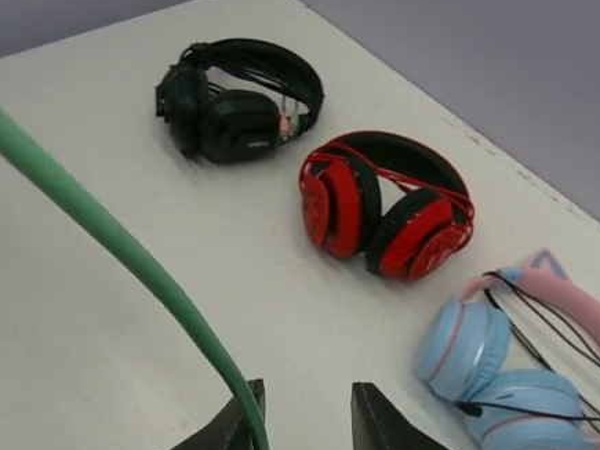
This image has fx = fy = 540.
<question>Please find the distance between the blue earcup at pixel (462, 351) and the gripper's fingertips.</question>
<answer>Estimated at 28 cm.</answer>
